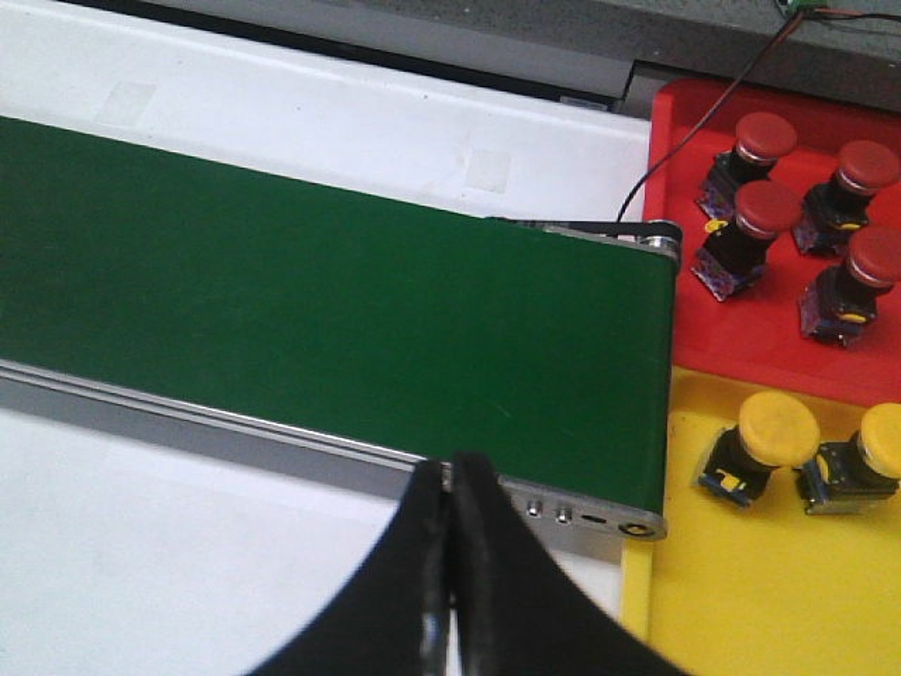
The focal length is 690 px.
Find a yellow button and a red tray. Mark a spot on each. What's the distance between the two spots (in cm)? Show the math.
Yellow button: pixel (777, 428), depth ≈ 32.8 cm
Red tray: pixel (746, 337), depth ≈ 44.4 cm
Offset across the image ≈ 5.4 cm
Depth offset = 44.4 - 32.8 = 11.6 cm
Straight-line distance = sqrt(offset across the image^2 + depth offset^2) = sqrt(5.4^2 + 11.6^2) = 12.8 cm
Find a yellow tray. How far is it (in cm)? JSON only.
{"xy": [767, 587], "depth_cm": 36.3}
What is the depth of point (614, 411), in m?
0.338
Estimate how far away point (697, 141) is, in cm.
53.6
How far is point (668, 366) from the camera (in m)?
0.355
